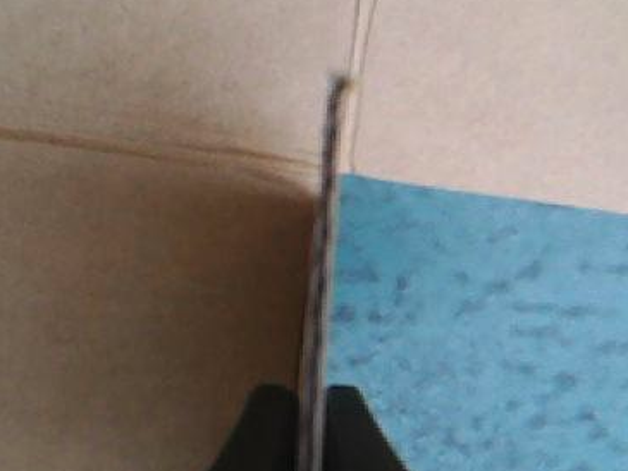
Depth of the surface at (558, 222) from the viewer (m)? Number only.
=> 0.164
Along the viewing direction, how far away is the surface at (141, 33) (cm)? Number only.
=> 14.1
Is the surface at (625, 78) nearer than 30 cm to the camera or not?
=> Yes
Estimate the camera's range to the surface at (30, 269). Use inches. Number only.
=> 5.7
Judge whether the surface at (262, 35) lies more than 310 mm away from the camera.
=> No
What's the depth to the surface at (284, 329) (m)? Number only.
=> 0.157
